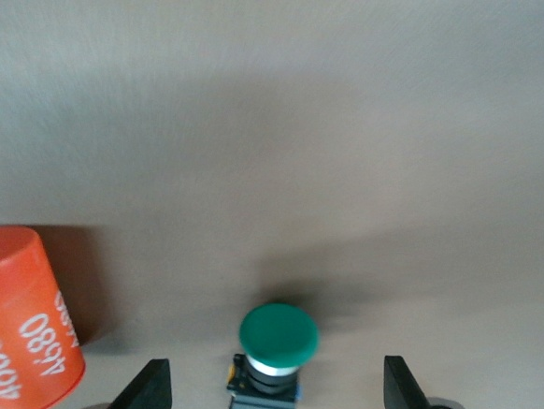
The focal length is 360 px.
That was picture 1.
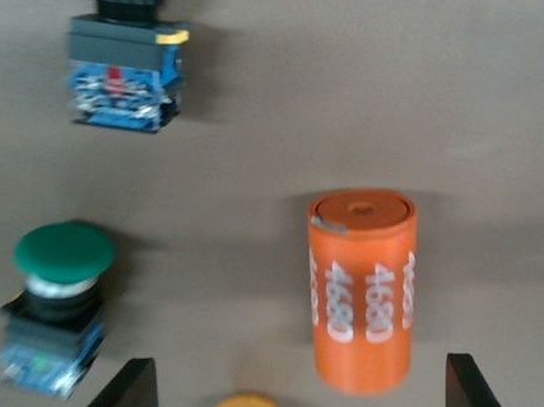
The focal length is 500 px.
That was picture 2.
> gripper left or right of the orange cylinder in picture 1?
right
